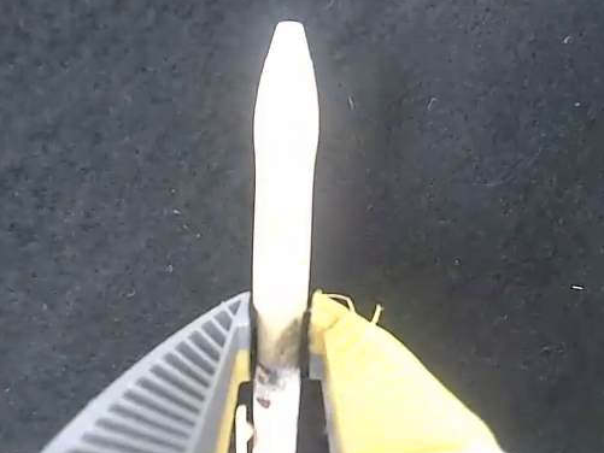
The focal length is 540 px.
Input: Is the white pen seen at 285,171 further back in the scene than the spot at 248,287? True or false?
Output: False.
Input: Depth estimate for the spot at 5,218, please.
Output: 17.9 cm.
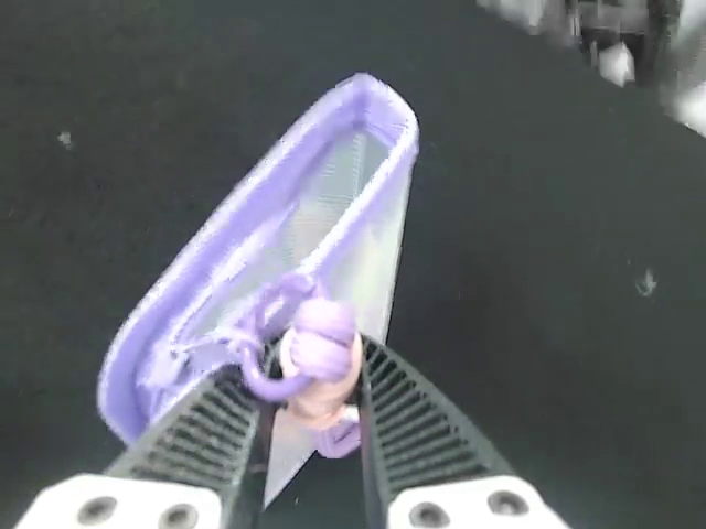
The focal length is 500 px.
Input: Is the spot at 104,266 further back in the scene than the spot at 429,123? True or false?
Output: False.
Input: Depth estimate for the spot at 521,378, please.
Output: 36.4 cm.
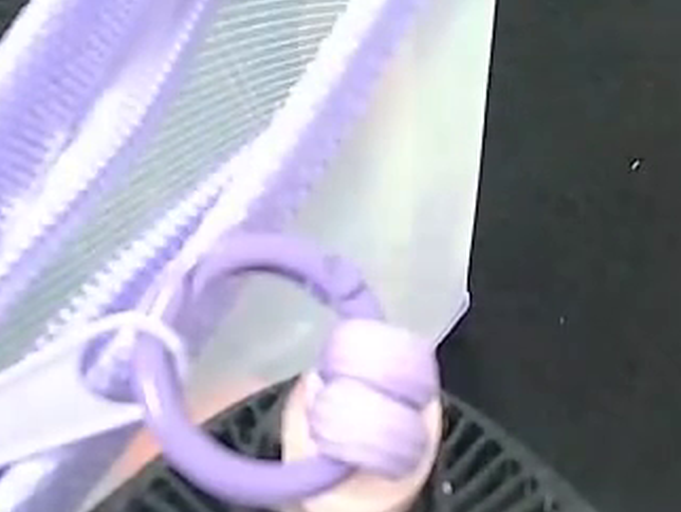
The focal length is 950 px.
Input: Is the spot at 443,337 further back in the scene than the spot at 15,508? True or false?
Output: True.
Input: Depth estimate for the spot at 572,144, please.
Output: 33.7 cm.
